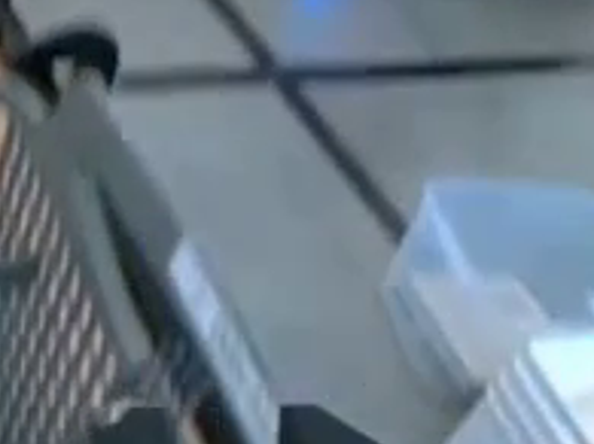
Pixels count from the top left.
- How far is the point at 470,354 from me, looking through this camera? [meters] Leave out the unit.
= 1.77
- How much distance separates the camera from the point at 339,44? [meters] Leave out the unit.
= 2.55
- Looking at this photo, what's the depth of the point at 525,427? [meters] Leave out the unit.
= 1.48
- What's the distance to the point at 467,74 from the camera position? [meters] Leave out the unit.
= 2.69
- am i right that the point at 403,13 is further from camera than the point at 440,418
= Yes.
